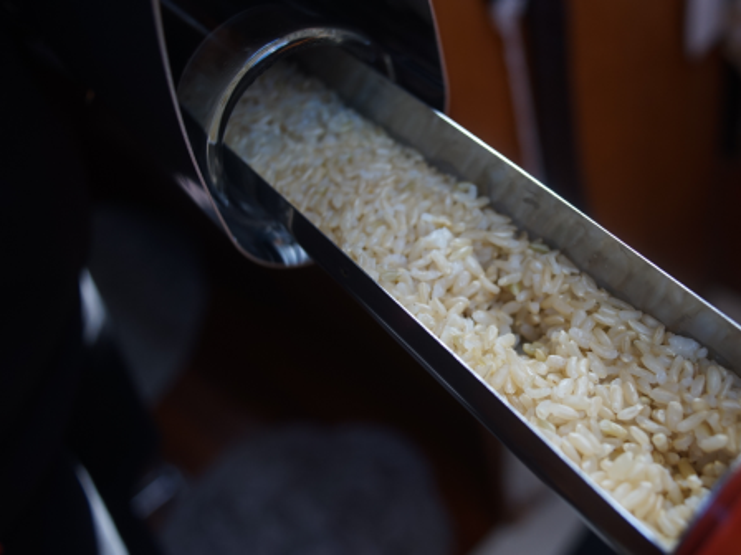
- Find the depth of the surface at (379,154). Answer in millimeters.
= 265
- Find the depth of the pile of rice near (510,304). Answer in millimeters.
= 239
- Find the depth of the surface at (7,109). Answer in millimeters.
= 257
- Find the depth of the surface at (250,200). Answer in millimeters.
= 254
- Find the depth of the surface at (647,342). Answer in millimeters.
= 219
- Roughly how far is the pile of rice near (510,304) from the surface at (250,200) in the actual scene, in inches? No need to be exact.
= 3
